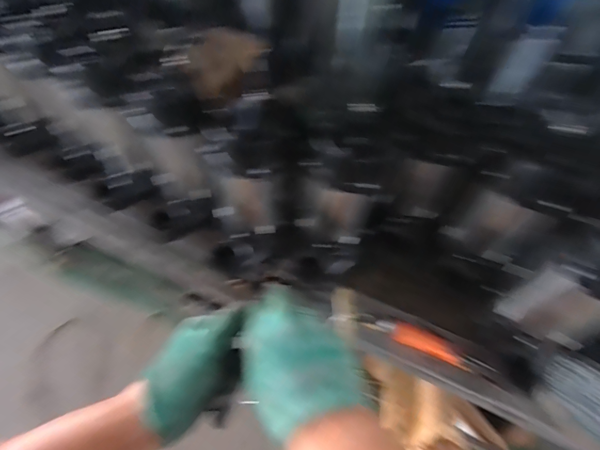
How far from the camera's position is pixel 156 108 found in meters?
0.575

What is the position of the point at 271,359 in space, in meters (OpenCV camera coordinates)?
(-0.024, 0.113, 0.285)

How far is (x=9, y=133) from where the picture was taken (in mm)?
850

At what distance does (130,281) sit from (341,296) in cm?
116.1

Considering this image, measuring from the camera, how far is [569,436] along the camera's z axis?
24.15 inches

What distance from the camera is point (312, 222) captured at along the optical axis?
67.5 centimetres

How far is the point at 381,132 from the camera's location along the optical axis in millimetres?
571

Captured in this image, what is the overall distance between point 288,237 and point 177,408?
0.429 meters

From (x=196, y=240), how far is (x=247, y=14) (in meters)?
0.700

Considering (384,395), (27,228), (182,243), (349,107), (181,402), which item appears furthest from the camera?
(27,228)

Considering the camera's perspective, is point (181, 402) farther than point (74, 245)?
No

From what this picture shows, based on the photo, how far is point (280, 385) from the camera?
27.0 cm

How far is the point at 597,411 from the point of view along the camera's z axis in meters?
0.594

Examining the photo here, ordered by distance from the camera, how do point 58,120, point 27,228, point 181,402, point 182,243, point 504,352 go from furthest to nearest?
point 27,228 > point 58,120 > point 182,243 > point 504,352 > point 181,402

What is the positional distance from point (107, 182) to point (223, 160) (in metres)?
0.324

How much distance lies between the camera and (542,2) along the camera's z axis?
27.62 inches

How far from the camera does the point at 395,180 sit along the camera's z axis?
24.86 inches

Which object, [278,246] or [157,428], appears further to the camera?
[278,246]

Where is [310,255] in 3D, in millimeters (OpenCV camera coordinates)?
(22, 62, 693)

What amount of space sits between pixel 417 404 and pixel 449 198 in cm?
77.8

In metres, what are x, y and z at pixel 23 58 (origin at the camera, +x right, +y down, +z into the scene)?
(-0.569, -0.343, 0.699)

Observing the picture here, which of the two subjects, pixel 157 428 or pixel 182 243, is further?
pixel 182 243
